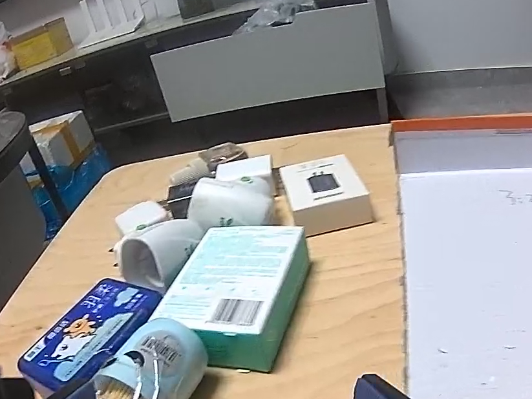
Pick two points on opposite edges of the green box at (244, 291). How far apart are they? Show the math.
Actual span ≈ 7.2 cm
Endpoints: (183, 268), (294, 311)
Apparent span = √((294 − 183)² + (311 − 268)²) = 119 px
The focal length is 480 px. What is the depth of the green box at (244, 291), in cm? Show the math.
Distance from the camera = focal length × actual span / apparent span = 480 × 7.2 / 119 = 29.0 cm
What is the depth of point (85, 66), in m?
1.335
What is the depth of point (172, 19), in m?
1.380
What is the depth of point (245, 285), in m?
0.268
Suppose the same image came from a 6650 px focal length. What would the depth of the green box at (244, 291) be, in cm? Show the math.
Distance from the camera = focal length × actual span / apparent span = 6650 × 7.2 / 119 = 402.4 cm
